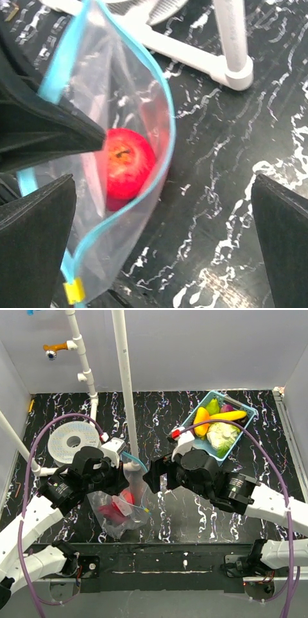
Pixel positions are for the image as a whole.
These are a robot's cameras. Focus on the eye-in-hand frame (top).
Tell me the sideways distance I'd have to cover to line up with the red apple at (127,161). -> left by 1.5 inches
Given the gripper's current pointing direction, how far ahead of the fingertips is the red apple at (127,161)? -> 4.2 inches
